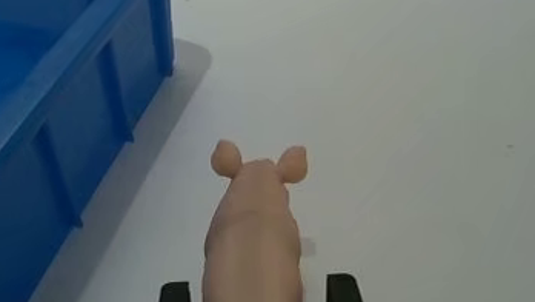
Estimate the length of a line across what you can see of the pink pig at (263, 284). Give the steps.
True size ~ 2.6 cm
Endpoints: (203, 284), (300, 284)
Size in the image = 300 - 203 = 97 px
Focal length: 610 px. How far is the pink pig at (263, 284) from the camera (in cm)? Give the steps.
Depth = focal length * true size / size in the image = 610 * 2.6 / 97 = 16.4 cm
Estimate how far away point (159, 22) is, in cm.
26.1
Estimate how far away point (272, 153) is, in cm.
25.8
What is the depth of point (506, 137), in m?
0.267
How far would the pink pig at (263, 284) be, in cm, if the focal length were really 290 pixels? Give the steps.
Depth = focal length * true size / size in the image = 290 * 2.6 / 97 = 7.8 cm
